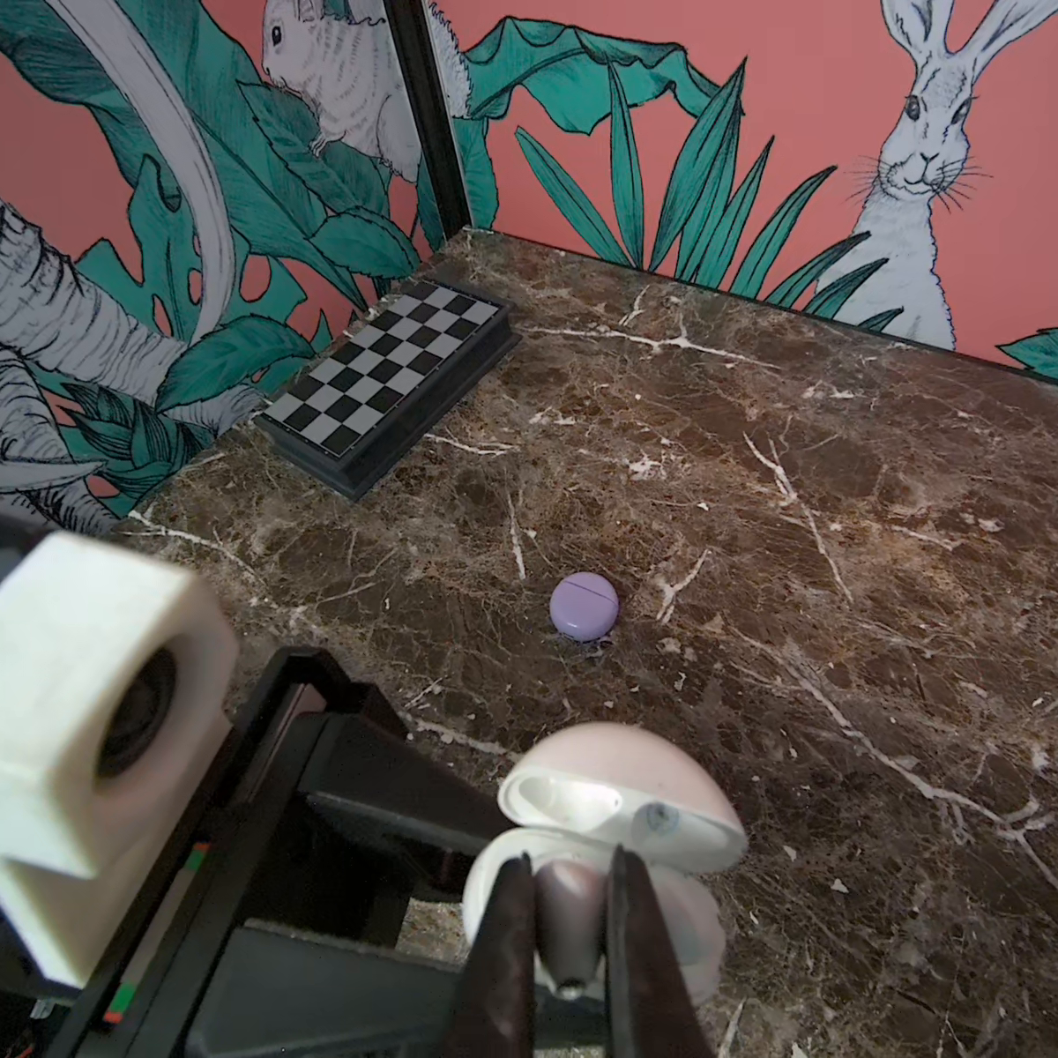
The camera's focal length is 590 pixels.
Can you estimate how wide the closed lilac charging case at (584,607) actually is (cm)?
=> 5 centimeters
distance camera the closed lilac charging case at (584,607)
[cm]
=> 42 centimeters
